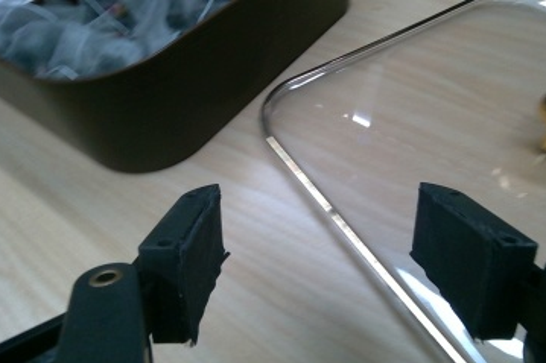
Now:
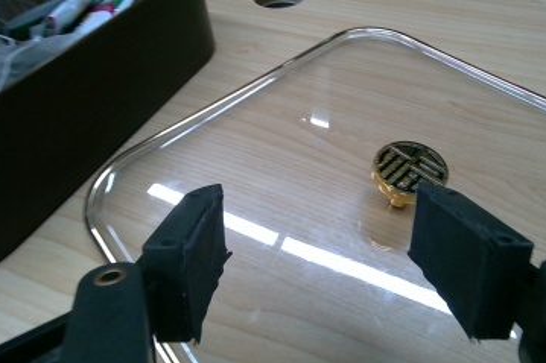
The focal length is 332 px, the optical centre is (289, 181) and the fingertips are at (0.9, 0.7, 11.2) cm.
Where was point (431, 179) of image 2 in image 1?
out of view
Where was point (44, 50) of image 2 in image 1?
out of view
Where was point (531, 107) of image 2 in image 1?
out of view
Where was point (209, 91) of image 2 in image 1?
[350, 40]
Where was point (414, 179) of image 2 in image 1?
out of view
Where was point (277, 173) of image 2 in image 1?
[426, 113]
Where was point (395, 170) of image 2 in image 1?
out of view
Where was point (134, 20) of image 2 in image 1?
out of view
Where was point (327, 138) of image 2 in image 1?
[471, 89]
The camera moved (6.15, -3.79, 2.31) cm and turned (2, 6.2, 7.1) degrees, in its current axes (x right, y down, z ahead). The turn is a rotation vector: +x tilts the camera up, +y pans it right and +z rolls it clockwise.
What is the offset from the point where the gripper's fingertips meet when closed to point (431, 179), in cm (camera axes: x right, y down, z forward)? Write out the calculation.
Same point in image 1: out of view, so can't triangulate
Depth by eye: about 14.3 cm
Right of the camera = (x - centre x) * depth / focal length = (431 - 289) * 14.3 / 332 = 6.1 cm
Down from the camera = (y - centre y) * depth / focal length = (179 - 181) * 14.3 / 332 = -0.1 cm
From the fingertips = (right, down, depth) - fingertips = (6.1, -0.1, 14.3) - (0.9, 0.7, 11.2) = (5.2, -0.8, 3.1) cm
If I closed now, would that point be between the fingertips? no
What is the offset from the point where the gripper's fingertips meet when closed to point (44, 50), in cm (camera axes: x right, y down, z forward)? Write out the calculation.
Same point in image 1: out of view, so can't triangulate
Depth by eye: about 16.5 cm
Right of the camera: about -12.3 cm
Down from the camera: about -6.6 cm
From the fingertips = (right, down, depth) - fingertips = (-12.3, -6.6, 16.5) - (0.9, 0.7, 11.2) = (-13.2, -7.3, 5.3) cm
If I closed now, would that point be between the fingertips? no
